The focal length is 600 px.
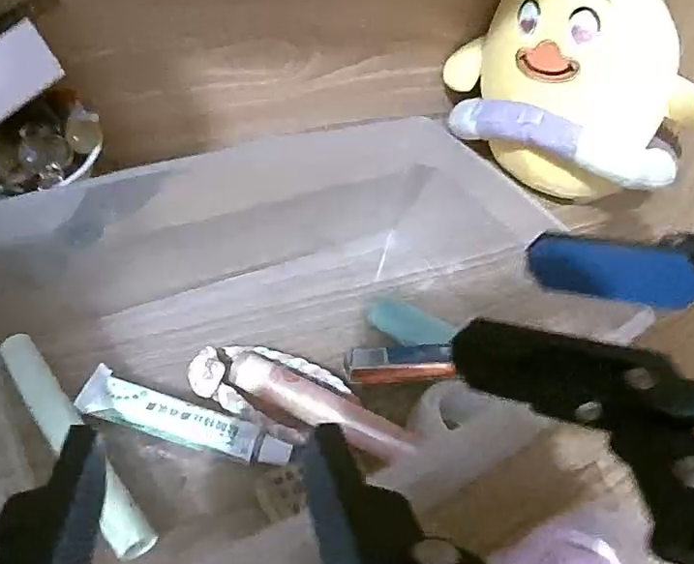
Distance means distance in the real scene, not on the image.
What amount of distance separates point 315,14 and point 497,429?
301 millimetres

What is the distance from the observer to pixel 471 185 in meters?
0.300

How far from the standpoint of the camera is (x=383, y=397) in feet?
0.863

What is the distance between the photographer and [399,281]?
326mm

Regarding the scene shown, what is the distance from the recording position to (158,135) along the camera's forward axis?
0.365 meters

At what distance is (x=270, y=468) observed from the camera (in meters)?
0.225

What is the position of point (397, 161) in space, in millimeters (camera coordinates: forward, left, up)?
(319, -29, 65)

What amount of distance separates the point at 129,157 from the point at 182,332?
0.156m

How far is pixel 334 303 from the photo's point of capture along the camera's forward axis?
0.303 metres

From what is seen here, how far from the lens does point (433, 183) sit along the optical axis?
0.321 meters

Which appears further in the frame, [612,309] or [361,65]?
[361,65]

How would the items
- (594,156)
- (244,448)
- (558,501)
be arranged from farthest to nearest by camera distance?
1. (594,156)
2. (558,501)
3. (244,448)

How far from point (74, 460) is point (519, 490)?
0.203 metres

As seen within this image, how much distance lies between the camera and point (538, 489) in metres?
0.246

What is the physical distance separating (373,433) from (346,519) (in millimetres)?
131

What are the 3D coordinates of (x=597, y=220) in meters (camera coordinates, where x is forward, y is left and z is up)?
(0.428, -0.195, 0.047)

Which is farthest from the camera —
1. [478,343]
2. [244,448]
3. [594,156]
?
[594,156]

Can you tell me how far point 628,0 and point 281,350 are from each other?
32.3 centimetres

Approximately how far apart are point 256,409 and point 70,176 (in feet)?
0.451

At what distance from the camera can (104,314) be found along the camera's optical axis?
0.261 m

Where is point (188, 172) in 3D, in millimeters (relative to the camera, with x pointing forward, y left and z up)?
(240, 65, 46)

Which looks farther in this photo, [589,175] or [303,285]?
[589,175]

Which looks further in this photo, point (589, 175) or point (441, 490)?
point (589, 175)
